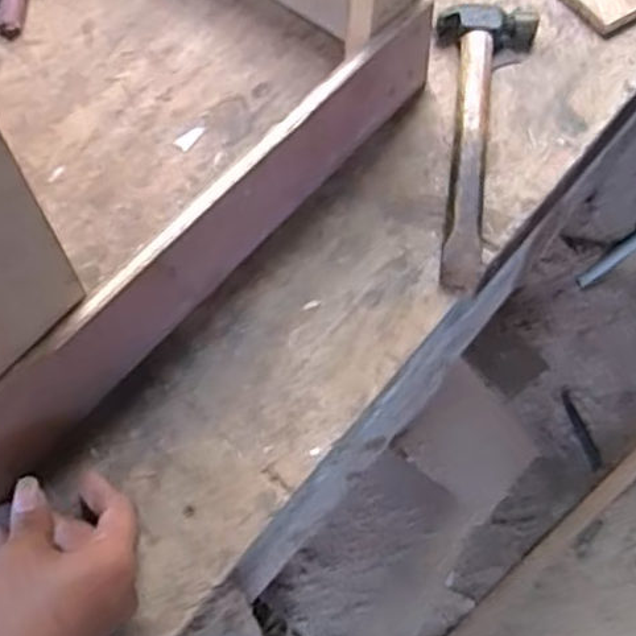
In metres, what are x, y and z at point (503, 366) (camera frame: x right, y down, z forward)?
(0.284, 0.073, 1.257)

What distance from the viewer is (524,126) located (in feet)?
2.113

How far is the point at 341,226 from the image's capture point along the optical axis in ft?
1.983

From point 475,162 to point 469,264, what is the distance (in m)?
0.090

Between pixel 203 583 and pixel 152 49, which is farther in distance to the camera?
pixel 152 49

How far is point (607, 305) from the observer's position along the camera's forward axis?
140.7 cm

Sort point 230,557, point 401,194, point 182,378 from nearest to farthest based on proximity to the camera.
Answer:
1. point 230,557
2. point 182,378
3. point 401,194

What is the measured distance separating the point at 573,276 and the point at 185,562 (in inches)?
41.92

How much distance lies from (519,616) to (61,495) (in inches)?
34.84

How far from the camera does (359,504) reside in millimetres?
797

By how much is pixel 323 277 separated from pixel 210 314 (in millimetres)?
85

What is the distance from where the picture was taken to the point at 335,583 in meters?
0.768

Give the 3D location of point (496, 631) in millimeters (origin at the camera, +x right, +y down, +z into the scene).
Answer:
(257, 451, 1191)

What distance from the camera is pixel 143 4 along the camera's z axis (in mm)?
702

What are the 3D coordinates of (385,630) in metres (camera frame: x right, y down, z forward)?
(0.061, 0.283, 0.748)

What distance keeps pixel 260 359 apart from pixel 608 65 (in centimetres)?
38.5

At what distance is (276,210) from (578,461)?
908 millimetres

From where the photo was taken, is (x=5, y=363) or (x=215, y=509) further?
(x=215, y=509)

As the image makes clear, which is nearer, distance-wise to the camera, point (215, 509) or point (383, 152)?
point (215, 509)

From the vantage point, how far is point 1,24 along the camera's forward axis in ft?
2.245

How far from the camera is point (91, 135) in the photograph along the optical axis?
63.9 cm

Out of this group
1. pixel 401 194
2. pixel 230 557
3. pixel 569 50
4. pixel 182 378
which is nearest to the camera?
pixel 230 557

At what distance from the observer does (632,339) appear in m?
1.398
